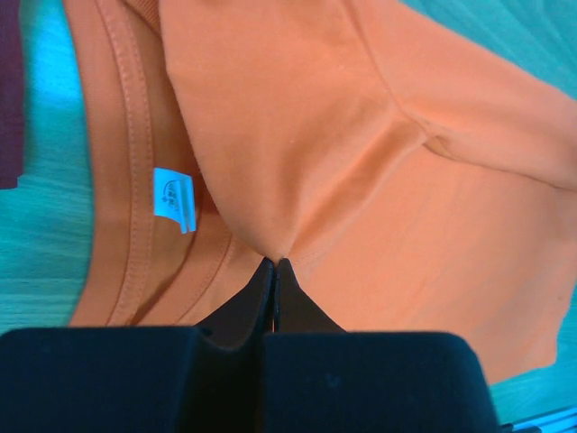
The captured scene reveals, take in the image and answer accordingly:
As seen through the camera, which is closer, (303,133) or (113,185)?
(113,185)

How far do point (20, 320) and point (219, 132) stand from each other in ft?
0.435

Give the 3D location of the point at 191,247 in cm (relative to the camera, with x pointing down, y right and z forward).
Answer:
(1.5, -5.6, 19.9)

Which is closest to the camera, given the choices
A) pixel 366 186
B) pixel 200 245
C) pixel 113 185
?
pixel 113 185

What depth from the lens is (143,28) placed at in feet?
0.533

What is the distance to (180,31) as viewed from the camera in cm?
16.6

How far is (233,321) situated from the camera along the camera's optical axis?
3.16 inches

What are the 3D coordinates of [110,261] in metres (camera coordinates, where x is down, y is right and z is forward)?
(0.021, -0.092, 0.180)

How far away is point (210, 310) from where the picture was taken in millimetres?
214

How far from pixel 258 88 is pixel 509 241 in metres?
0.334

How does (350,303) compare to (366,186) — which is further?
(350,303)

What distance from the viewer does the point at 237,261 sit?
21.6 cm

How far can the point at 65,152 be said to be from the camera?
0.160 metres

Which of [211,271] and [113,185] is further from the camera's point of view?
[211,271]

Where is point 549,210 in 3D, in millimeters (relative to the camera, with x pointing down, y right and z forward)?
(-12, 306, 413)

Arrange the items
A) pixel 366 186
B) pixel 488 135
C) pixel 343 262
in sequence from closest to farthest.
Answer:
pixel 366 186, pixel 343 262, pixel 488 135

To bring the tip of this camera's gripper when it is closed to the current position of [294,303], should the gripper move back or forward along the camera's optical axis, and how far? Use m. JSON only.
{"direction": "back", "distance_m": 0.056}

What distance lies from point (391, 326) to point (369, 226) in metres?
0.104

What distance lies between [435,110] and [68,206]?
245mm

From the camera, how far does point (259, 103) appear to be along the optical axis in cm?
19.1

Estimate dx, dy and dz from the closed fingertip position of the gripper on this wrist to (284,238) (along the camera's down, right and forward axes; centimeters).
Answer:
(-1.0, 0.3, 3.0)

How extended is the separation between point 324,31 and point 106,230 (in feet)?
0.528

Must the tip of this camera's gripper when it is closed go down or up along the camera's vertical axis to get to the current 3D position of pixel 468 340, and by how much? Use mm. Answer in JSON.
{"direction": "down", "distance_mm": 114}

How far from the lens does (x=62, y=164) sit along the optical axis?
0.161m

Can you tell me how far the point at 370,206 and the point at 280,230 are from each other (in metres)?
0.107

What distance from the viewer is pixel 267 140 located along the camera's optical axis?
19.5cm

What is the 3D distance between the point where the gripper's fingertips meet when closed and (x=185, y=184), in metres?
0.066
